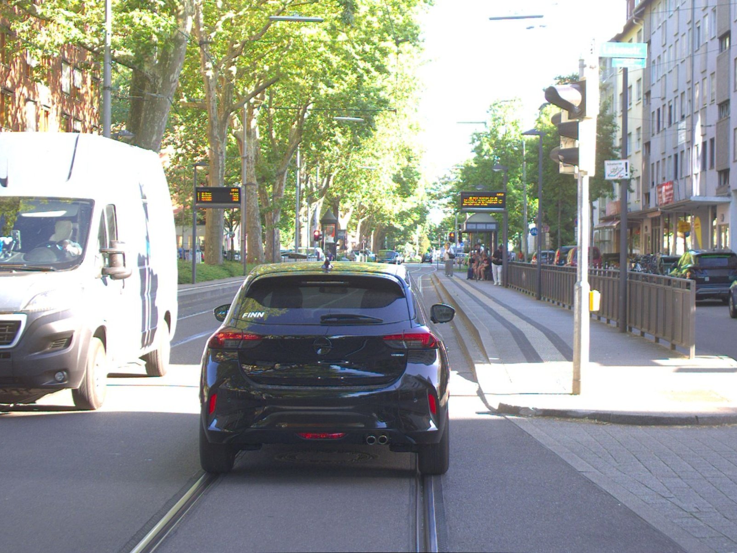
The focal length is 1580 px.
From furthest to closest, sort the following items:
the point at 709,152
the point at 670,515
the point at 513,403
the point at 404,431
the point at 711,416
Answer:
the point at 709,152 > the point at 513,403 > the point at 711,416 > the point at 404,431 > the point at 670,515

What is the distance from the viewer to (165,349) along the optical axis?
58.9 feet

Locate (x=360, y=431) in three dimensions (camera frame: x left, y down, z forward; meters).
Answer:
(0.05, 0.96, 9.91)

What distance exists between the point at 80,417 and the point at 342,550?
6457 mm

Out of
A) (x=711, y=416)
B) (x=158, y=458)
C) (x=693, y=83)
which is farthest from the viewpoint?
(x=693, y=83)

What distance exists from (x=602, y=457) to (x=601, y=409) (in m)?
2.39

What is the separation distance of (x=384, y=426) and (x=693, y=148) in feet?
224

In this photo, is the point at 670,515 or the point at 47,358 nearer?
the point at 670,515

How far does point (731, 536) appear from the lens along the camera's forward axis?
8628 mm

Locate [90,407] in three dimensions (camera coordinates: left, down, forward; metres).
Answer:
(2.66, 1.24, 15.12)

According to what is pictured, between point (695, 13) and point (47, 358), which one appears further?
point (695, 13)

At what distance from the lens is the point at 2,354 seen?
1422cm

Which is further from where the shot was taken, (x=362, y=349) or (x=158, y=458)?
(x=158, y=458)

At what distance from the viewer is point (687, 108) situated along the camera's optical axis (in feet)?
255

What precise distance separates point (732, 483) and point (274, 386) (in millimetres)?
3163

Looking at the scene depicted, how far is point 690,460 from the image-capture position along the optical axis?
11.7m

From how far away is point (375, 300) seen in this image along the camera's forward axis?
10.3m

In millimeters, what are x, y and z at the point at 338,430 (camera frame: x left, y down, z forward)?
(187, 959, 9894)

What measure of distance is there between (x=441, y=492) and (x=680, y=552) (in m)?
2.35

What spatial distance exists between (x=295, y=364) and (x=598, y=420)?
455cm

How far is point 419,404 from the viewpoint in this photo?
33.1 ft

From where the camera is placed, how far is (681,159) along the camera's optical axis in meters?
79.6

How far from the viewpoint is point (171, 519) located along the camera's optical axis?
907 cm
